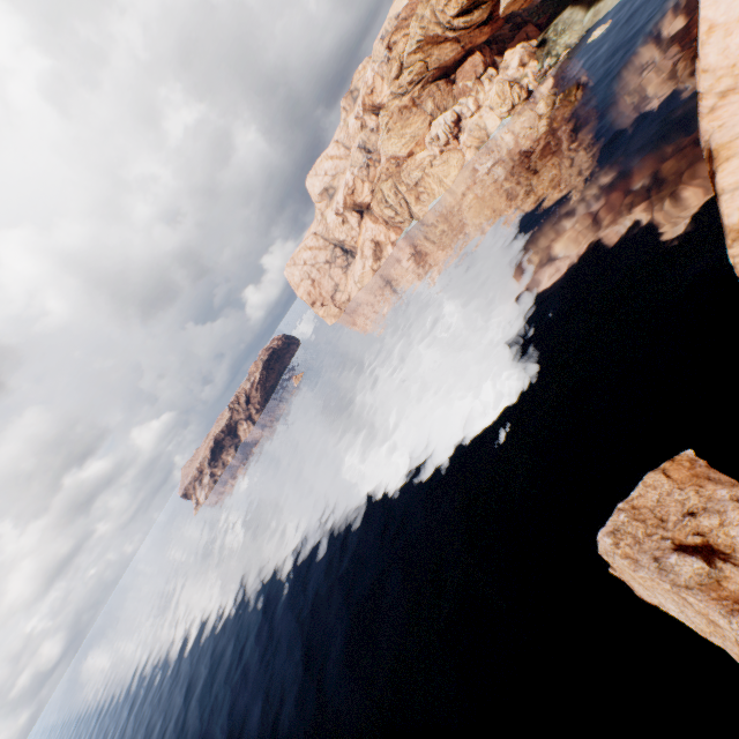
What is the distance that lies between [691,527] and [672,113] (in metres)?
47.1

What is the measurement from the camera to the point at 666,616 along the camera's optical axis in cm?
1984

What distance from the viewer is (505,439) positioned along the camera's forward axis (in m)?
36.6

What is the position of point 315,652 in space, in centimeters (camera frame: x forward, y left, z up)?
(4334, 630, -3325)

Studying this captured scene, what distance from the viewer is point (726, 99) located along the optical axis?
1792 centimetres

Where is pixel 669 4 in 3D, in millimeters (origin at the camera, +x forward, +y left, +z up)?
(57438, -46578, 56809)

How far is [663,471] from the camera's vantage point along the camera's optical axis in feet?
74.2

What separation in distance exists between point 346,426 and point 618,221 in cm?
5433

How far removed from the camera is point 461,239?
256 feet

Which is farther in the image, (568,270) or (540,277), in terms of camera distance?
(540,277)

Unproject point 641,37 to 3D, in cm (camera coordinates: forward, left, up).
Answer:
(5919, -4356, 5318)

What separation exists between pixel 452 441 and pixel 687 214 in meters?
31.0

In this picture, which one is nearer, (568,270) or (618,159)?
(568,270)

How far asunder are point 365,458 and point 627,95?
217 feet

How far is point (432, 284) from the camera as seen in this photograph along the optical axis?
7788cm

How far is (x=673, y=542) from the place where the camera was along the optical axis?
2019 centimetres

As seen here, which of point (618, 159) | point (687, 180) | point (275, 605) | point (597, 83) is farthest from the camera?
point (597, 83)

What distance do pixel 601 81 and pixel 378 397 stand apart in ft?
218

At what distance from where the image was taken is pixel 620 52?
205 feet

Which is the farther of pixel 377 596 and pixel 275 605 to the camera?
pixel 275 605

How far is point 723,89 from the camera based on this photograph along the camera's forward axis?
17812mm

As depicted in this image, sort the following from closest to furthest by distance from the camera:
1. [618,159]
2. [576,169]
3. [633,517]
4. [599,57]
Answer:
[633,517] → [618,159] → [576,169] → [599,57]

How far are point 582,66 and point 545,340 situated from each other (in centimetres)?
7094
